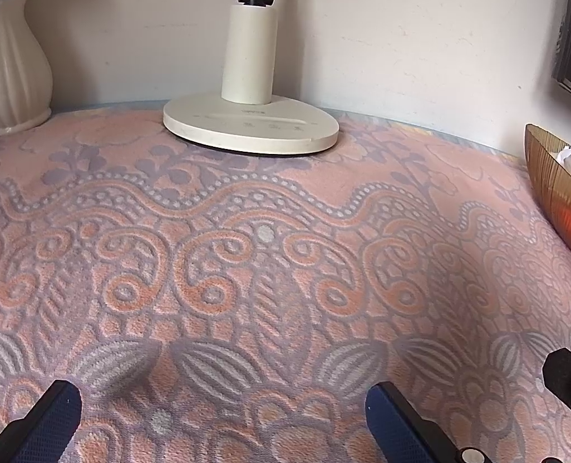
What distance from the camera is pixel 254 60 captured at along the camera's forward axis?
11.26 inches

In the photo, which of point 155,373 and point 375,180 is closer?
point 155,373

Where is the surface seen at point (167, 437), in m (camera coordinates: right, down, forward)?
(-0.038, 0.070, 0.096)

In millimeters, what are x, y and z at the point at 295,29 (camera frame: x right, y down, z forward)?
(22, -226, 335)

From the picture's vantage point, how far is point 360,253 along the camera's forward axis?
0.187 m

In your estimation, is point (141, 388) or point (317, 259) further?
point (317, 259)

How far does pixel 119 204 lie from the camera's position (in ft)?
0.602

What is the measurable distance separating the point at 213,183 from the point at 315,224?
2.72 inches

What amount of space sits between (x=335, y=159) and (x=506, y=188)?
20.2 cm

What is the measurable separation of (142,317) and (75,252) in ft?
0.188

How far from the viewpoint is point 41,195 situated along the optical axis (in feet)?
0.585

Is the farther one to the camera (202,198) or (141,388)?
(202,198)

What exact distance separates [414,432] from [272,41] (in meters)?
0.313

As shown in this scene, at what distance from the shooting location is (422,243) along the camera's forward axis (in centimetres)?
20.6

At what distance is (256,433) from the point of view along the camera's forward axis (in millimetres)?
105

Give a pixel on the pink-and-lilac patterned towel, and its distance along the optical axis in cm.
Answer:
[225,270], 16.0 cm

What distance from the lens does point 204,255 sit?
164 millimetres

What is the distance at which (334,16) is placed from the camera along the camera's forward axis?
329mm
